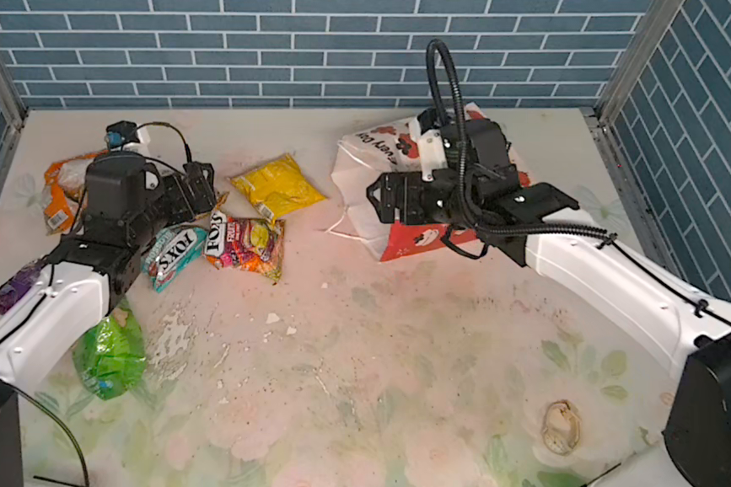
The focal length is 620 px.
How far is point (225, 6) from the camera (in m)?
1.107
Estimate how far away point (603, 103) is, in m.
1.270
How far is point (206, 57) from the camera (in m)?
1.191
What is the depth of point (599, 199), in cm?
111.7
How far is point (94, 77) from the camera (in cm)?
123.2
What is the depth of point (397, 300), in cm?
98.2
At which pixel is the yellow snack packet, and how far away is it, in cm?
(279, 184), 108.6 cm
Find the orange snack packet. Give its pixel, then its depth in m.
(72, 172), 1.074 m
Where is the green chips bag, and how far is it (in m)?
(115, 346), 0.805 m
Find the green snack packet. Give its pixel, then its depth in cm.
(169, 251), 97.9 cm
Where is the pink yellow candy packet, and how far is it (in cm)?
(255, 243), 97.1 cm
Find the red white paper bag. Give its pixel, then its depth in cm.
(367, 152), 98.1 cm
